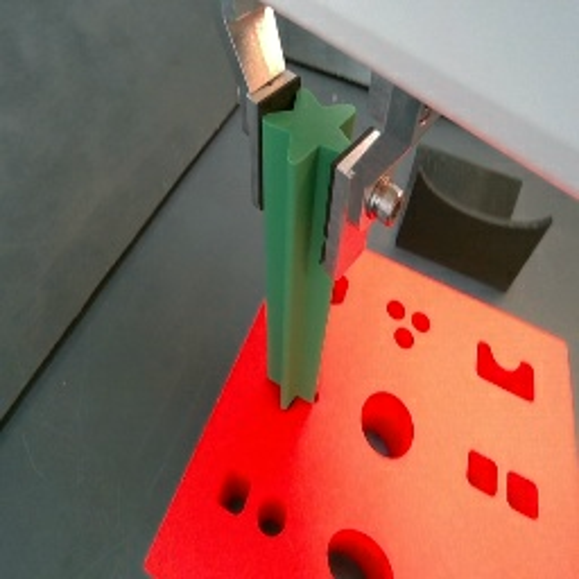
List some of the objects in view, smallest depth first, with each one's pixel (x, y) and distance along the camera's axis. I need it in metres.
1. red board with holes: [437, 439], 0.232 m
2. black curved block: [457, 215], 0.337 m

